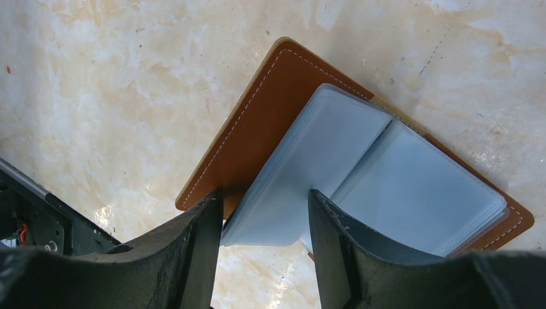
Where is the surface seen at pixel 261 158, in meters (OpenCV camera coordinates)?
(-0.006, 0.001, 0.129)

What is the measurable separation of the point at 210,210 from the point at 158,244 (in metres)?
0.038

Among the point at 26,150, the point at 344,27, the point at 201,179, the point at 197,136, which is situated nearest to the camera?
the point at 201,179

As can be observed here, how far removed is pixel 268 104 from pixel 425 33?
0.090 metres

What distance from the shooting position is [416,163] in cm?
13.7

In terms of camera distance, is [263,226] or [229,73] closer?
[263,226]

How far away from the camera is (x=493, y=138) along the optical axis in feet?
0.446

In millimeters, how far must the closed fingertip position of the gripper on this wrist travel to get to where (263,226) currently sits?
16

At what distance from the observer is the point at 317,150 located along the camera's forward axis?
0.127 meters

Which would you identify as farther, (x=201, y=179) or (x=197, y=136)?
(x=197, y=136)

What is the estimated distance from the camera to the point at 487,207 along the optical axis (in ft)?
0.418

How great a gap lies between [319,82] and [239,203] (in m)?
0.066

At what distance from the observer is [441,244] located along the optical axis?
14.0 centimetres

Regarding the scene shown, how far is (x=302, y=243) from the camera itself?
19.2 centimetres

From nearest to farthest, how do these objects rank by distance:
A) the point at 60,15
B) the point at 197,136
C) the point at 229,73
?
1. the point at 229,73
2. the point at 197,136
3. the point at 60,15

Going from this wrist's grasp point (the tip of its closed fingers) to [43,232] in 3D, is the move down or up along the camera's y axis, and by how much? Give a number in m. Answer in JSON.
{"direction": "down", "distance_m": 0.065}

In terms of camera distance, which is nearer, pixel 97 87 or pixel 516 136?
pixel 516 136

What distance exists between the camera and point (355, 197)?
158 millimetres

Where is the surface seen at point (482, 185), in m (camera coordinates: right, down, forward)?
(0.096, 0.013, 0.127)

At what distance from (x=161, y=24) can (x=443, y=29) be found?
179 millimetres

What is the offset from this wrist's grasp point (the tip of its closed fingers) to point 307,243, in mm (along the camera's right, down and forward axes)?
(27, 39, 42)

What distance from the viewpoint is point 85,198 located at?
286 millimetres

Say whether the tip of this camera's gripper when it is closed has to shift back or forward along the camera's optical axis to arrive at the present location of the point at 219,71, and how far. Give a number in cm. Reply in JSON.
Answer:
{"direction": "forward", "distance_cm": 4.0}

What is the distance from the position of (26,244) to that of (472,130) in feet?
1.501

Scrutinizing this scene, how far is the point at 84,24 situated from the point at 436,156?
0.280m

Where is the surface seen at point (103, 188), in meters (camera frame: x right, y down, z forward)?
(-0.166, 0.032, 0.270)

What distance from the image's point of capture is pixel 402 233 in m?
0.147
